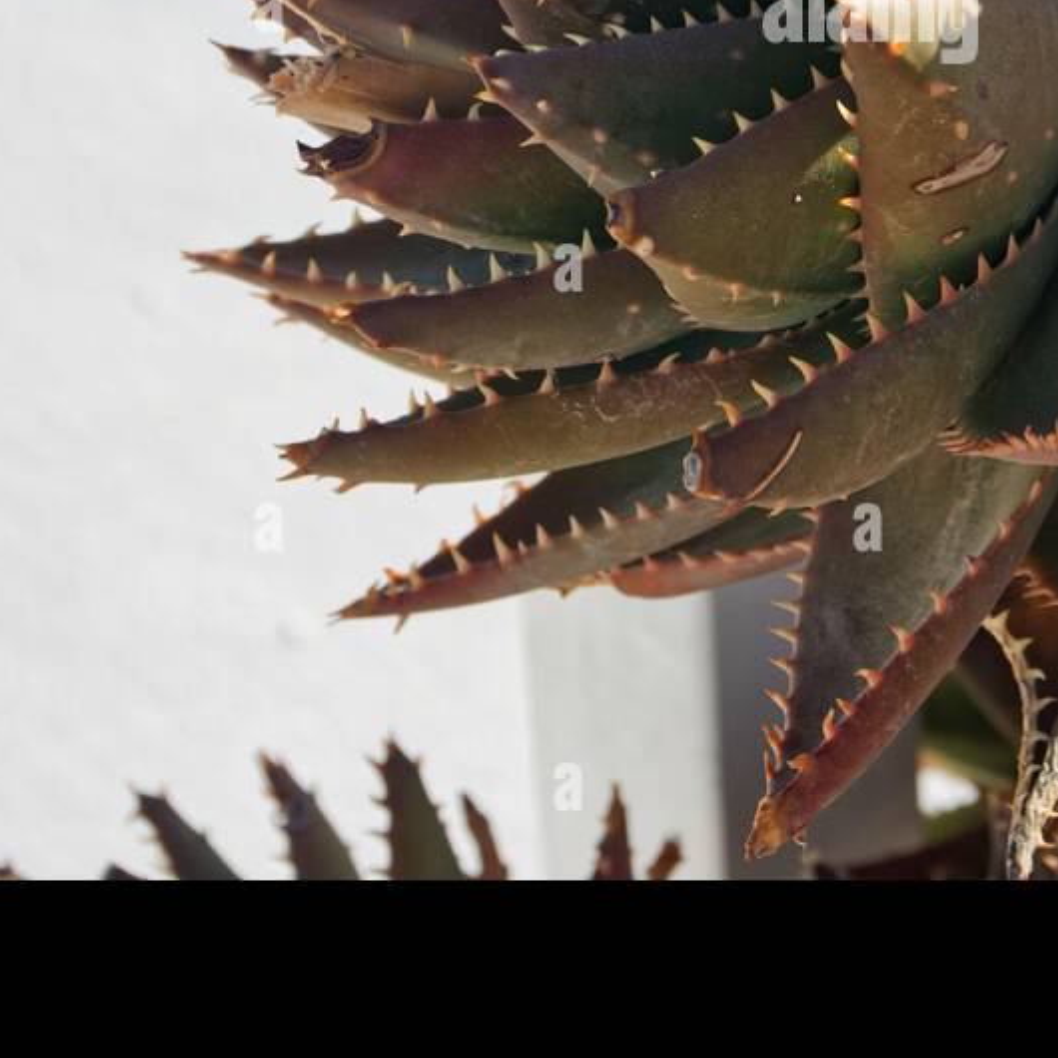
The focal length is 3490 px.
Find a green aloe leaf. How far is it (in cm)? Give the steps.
Pixel: (559, 418)
Opposite edges: (296, 470), (829, 360)
Span in the image = sqrt((829 - 296)^2 + (470 - 360)^2) = 544 px
True span: about 10.5 cm
Distance from the camera = focal length * true span / span in the image = 3490 * 10.5 / 544 = 67.4 cm
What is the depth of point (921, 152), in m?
0.624
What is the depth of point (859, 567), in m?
0.684
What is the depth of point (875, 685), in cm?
65.8
